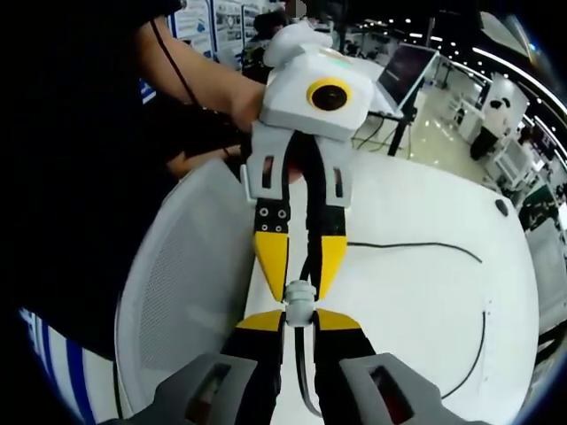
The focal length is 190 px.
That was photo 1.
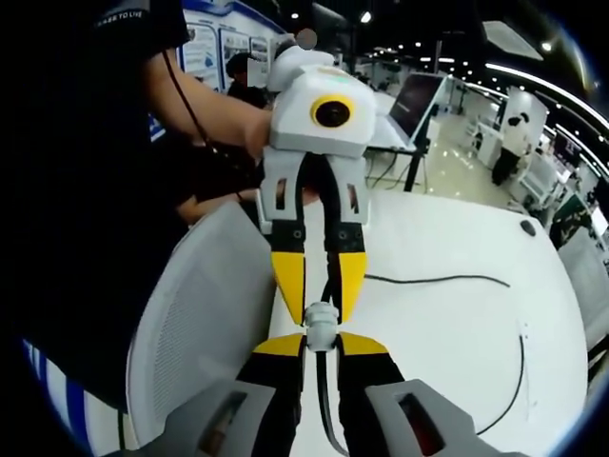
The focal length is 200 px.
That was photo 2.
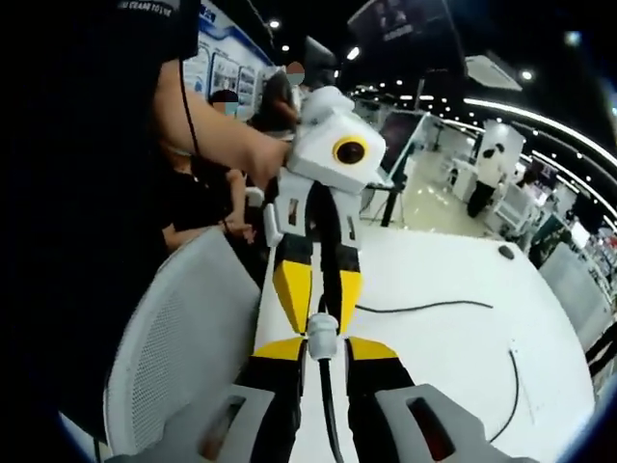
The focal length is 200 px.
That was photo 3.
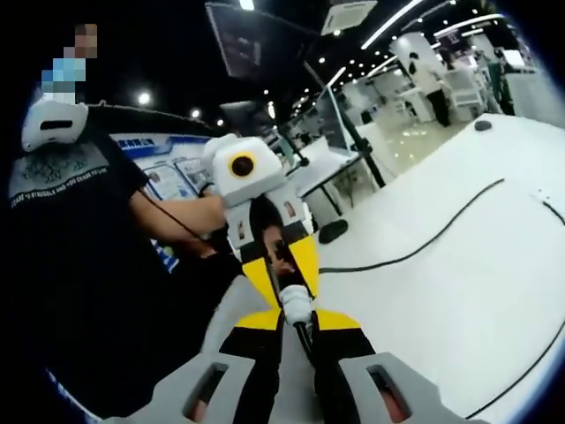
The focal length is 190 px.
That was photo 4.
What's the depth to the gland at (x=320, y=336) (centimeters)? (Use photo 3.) 11.9 centimeters.
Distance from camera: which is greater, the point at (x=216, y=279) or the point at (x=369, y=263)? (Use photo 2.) The point at (x=369, y=263) is further away.
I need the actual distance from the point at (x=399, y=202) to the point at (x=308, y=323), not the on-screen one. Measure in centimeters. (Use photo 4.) Just about 49.0 centimeters.
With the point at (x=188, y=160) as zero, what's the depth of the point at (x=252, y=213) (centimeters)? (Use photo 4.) Looks like -222.4 centimeters.
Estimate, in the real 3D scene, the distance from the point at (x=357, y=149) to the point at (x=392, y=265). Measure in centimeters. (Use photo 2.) It comes to 31.7 centimeters.
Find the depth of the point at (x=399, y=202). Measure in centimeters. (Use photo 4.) Roughly 47.5 centimeters.
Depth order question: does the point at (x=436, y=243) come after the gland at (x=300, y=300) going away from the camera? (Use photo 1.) yes
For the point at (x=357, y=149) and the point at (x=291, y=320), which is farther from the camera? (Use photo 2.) The point at (x=291, y=320) is the more distant one.
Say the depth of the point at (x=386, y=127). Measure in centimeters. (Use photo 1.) I'd estimate 165.4 centimeters.
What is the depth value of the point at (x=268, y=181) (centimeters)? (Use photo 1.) It's about 12.7 centimeters away.
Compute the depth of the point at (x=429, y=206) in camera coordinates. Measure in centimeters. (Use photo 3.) I'd say 287.7 centimeters.
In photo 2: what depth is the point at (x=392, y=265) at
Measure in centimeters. 40.2 centimeters.
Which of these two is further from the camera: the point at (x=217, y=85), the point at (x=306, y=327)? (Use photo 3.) The point at (x=217, y=85) is farther.
